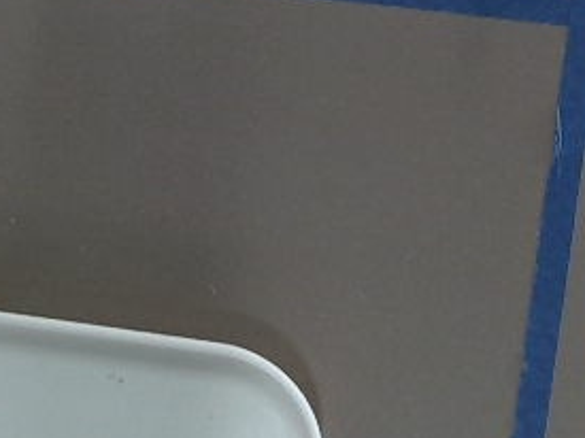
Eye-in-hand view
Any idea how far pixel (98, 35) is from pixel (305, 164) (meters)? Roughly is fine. 0.08
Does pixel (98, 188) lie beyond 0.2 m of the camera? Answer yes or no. yes
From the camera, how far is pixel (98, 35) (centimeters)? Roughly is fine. 30
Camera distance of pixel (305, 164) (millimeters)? 303
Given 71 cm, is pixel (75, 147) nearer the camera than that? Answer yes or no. yes
